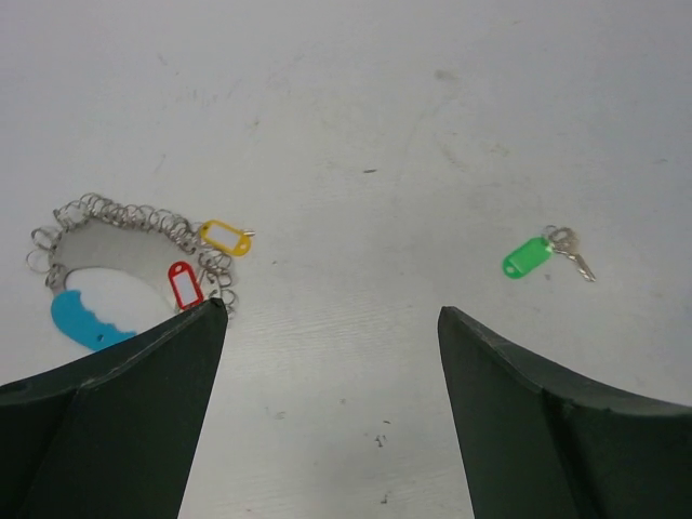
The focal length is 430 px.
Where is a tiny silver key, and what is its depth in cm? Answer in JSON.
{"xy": [563, 238], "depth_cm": 37.7}
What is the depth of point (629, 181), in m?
0.389
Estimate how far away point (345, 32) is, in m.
0.444
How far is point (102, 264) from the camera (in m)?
0.388
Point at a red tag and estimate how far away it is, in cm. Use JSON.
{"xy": [181, 275], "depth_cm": 38.1}
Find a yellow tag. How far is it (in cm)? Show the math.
Location: (231, 240)
Endpoints: (200, 228), (250, 247)
Size in the image = √((250 − 200)² + (247 − 228)²) = 53 px
Physical size ≈ 5.0 cm
Distance = focal length × physical size ÷ size in the image = 430 × 5.0 ÷ 53 = 40.6 cm
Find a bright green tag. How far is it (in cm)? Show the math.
Location: (532, 254)
Endpoints: (504, 273), (548, 242)
Size in the image = √((548 − 504)² + (273 − 242)²) = 54 px
Physical size ≈ 4.9 cm
Distance = focal length × physical size ÷ size in the image = 430 × 4.9 ÷ 54 = 39.0 cm
